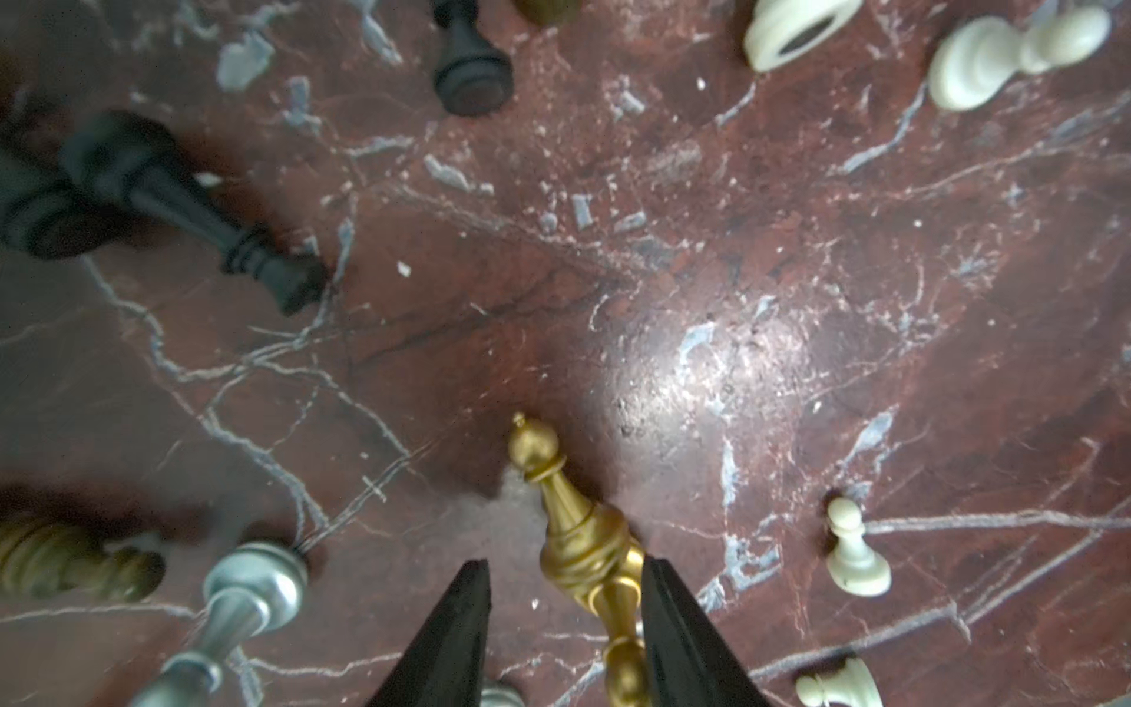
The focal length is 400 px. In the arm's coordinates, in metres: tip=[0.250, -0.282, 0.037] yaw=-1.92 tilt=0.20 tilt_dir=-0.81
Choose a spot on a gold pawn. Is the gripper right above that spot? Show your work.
Gold pawn: pixel (591, 551)
Going straight down, the gripper lands at: (562, 555)
Error right in the image ≈ 0.008 m
Error up in the image ≈ 0.001 m
Image right, in the arm's axes = (cos(yaw), sin(yaw)) = (cos(-1.92), sin(-1.92)) = (-0.342, -0.940)
Image up, in the arm's axes = (-sin(yaw), cos(yaw)) = (0.940, -0.342)
Move = error right × image right + error up × image up = 0.008 × (-0.342, -0.940) + 0.001 × (0.940, -0.342) = (-0.002, -0.008) m
New position = tip + move = (0.250, -0.282) + (-0.002, -0.008) = (0.248, -0.290) m
Length of the move = √((-0.002)² + (-0.008)²) = 0.008 m
Lined up (within 0.02 m)? 0.008 < 0.02, so yes
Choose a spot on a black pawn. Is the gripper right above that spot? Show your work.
Black pawn: pixel (473, 79)
Going straight down, the gripper lands at: (562, 555)
Error right in the image ≈ -0.015 m
Error up in the image ≈ 0.100 m
Image right, in the arm's axes = (cos(yaw), sin(yaw)) = (cos(-1.92), sin(-1.92)) = (-0.342, -0.940)
Image up, in the arm's axes = (-sin(yaw), cos(yaw)) = (0.940, -0.342)
Move = error right × image right + error up × image up = -0.015 × (-0.342, -0.940) + 0.100 × (0.940, -0.342) = (0.099, -0.020) m
New position = tip + move = (0.250, -0.282) + (0.099, -0.020) = (0.349, -0.302) m
Length of the move = √(0.099² + (-0.020)²) = 0.101 m
Lined up (within 0.02 m)? 0.101 ≥ 0.02, so no
